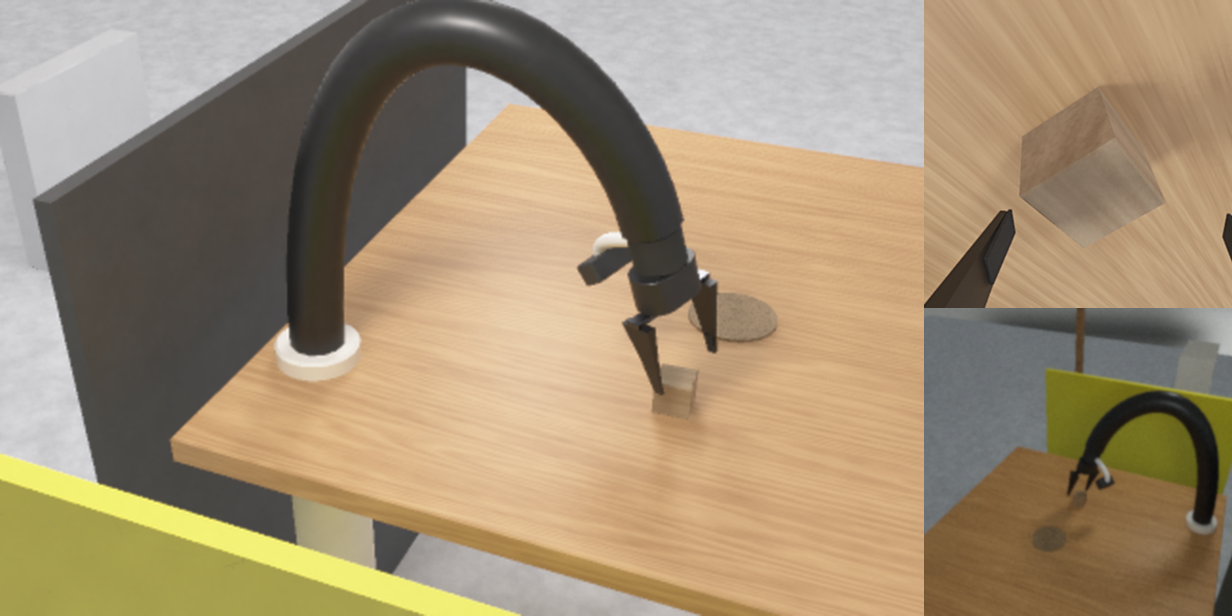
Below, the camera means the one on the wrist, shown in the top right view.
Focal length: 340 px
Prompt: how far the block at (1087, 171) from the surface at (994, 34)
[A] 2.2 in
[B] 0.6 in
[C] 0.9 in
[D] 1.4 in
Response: [A]

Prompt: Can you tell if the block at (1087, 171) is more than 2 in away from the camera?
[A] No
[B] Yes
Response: [B]

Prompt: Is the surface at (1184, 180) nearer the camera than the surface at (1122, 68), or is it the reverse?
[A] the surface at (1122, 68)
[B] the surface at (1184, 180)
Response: [A]

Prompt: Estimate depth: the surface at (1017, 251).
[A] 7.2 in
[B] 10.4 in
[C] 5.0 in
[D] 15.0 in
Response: [A]

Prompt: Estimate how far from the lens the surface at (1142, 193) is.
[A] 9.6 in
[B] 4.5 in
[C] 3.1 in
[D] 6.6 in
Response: [B]

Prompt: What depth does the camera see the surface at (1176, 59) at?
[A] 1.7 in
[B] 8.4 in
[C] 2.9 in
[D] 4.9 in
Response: [D]

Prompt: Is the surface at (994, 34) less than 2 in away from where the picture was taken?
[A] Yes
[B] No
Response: [B]

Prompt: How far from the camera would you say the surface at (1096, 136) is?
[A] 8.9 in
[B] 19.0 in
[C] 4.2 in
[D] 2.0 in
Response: [C]

